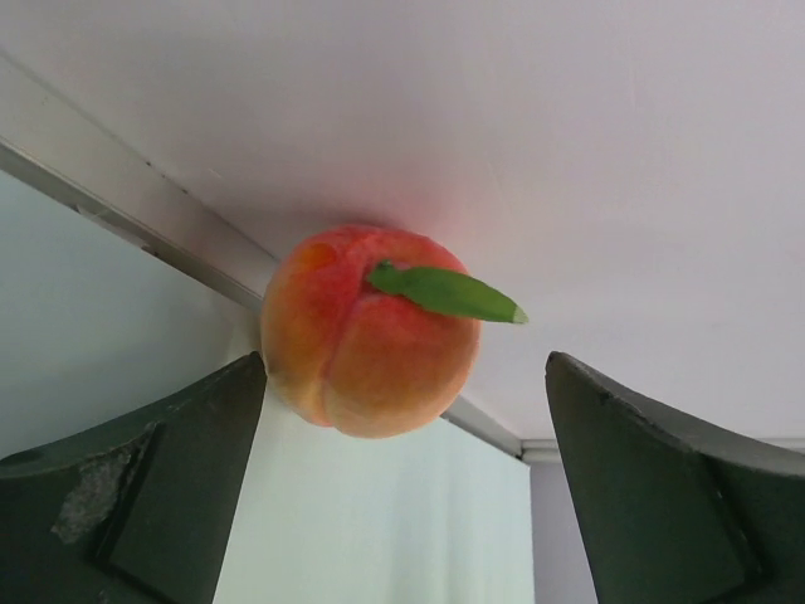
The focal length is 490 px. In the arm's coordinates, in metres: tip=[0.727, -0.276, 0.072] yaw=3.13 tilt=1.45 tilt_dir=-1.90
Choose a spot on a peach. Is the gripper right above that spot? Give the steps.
Peach: at (365, 330)
Going straight down, the gripper lands at: (400, 354)
Gap right in the picture ≈ -0.016 m
Gap up in the picture ≈ 0.004 m
Picture right, in the arm's axes = (cos(yaw), sin(yaw)) = (cos(3.13), sin(3.13)) = (-1.000, 0.012)
Picture up, in the arm's axes = (-sin(yaw), cos(yaw)) = (-0.012, -1.000)
Move = gap right * picture right + gap up * picture up = -0.016 * (-1.000, 0.012) + 0.004 * (-0.012, -1.000) = (0.016, -0.004) m
Target = tip + move = (0.727, -0.276) + (0.016, -0.004) = (0.743, -0.280) m
Distance to move = sqrt(0.016^2 + (-0.004)^2) = 0.016 m
Lined up (within 0.02 m)? 0.016 < 0.02, so yes
